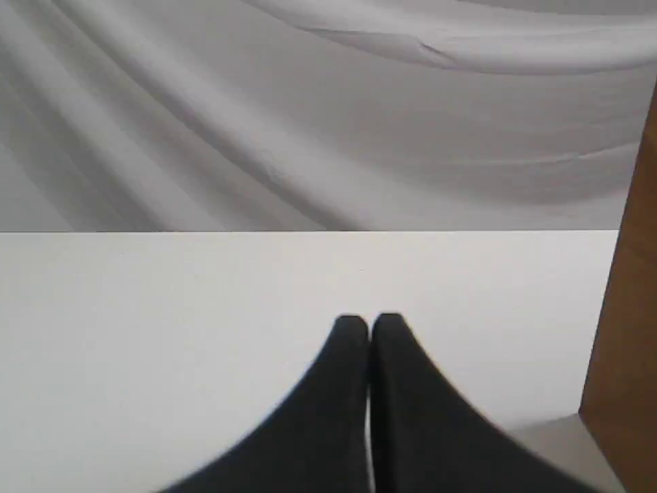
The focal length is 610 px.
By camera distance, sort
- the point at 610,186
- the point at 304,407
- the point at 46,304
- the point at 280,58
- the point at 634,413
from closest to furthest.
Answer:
the point at 304,407, the point at 634,413, the point at 46,304, the point at 280,58, the point at 610,186

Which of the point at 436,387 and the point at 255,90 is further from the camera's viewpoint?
the point at 255,90

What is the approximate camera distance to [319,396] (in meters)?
0.086

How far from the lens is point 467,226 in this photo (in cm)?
132.9

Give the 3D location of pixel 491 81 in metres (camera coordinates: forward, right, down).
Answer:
(1.124, 0.305, -0.307)

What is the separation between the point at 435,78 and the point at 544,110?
235mm

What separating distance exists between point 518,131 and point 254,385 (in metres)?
0.906

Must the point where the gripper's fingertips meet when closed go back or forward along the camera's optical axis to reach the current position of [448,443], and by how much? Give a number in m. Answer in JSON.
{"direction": "back", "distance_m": 0.050}

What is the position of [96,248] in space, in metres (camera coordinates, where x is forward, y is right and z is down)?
(0.695, -0.253, 0.001)

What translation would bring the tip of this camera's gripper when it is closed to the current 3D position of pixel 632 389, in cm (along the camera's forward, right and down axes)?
(24.8, 17.4, 6.4)

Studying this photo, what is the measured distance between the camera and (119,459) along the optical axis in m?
0.409

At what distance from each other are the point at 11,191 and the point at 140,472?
37.16 inches

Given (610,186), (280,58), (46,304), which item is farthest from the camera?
(610,186)

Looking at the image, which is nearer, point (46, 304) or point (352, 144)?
point (46, 304)

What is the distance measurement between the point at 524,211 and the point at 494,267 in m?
0.740

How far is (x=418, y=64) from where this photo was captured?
43.17 inches

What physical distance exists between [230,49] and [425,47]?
346 millimetres

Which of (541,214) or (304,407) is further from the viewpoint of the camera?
(541,214)

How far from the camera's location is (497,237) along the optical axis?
697 millimetres

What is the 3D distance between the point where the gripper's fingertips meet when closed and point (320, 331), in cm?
41.5

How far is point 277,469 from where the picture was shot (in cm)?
6.7

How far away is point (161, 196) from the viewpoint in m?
1.226

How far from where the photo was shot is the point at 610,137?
1.229 meters

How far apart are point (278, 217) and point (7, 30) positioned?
1.878ft

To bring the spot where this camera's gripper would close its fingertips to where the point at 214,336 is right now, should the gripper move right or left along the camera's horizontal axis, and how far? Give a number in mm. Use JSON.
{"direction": "left", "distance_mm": 104}

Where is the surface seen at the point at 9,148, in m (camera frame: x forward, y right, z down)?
(1.148, -0.574, -0.178)

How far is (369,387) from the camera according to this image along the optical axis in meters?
0.097
